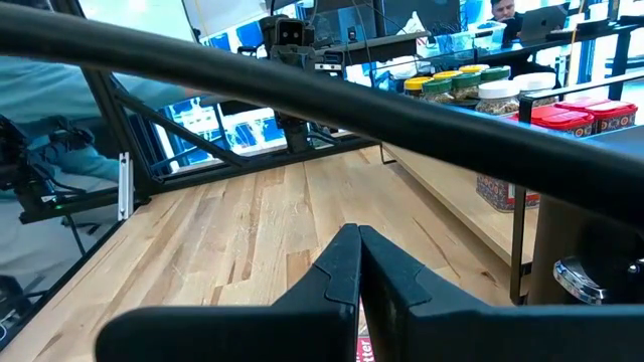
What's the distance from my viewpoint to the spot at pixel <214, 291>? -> Roughly 0.382 m
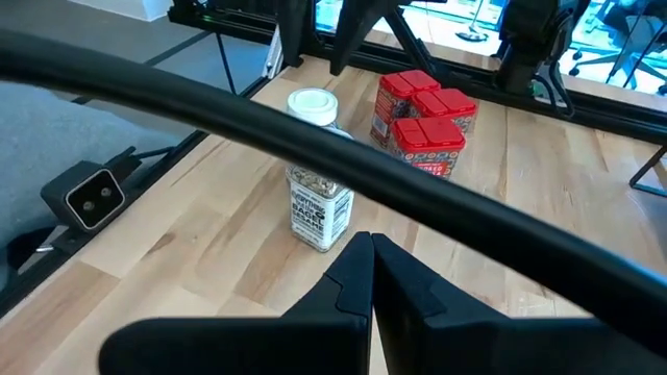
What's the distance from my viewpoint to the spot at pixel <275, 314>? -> Roughly 0.272 m
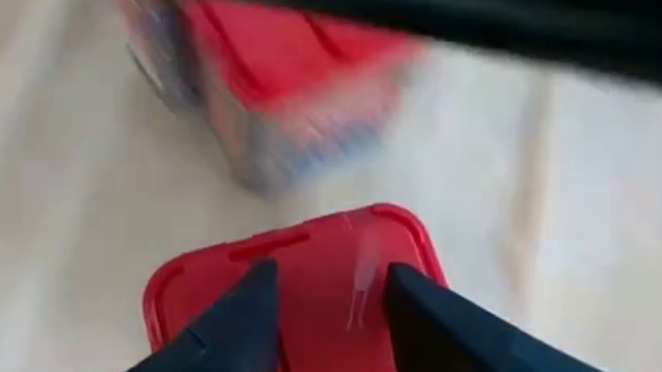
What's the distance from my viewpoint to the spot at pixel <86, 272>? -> Roughly 0.171 m
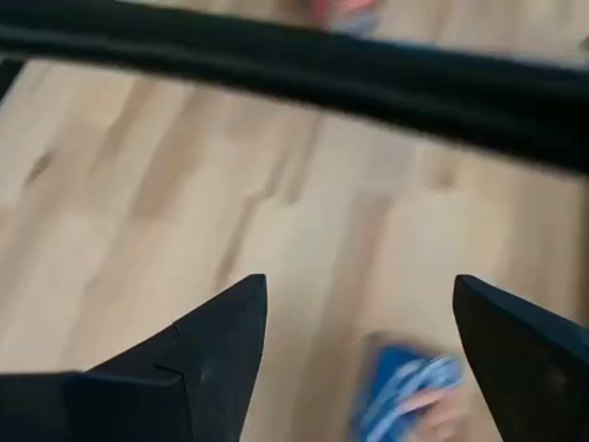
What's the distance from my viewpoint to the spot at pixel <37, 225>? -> Roughly 0.335 m
